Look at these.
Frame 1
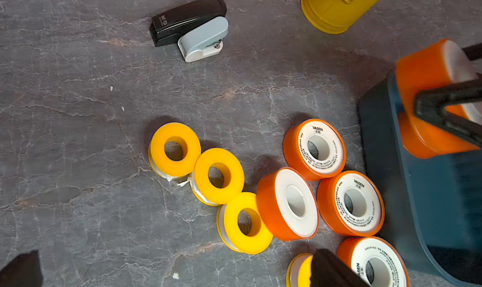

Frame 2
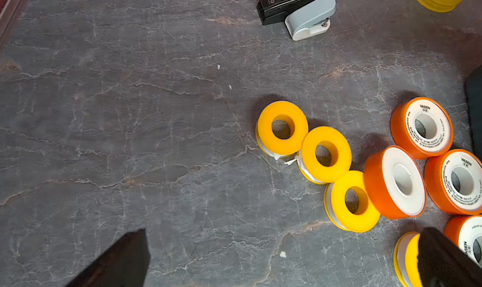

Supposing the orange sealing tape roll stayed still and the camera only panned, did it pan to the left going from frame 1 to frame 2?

yes

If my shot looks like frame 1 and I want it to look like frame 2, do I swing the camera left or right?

left

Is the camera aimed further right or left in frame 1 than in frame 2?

right

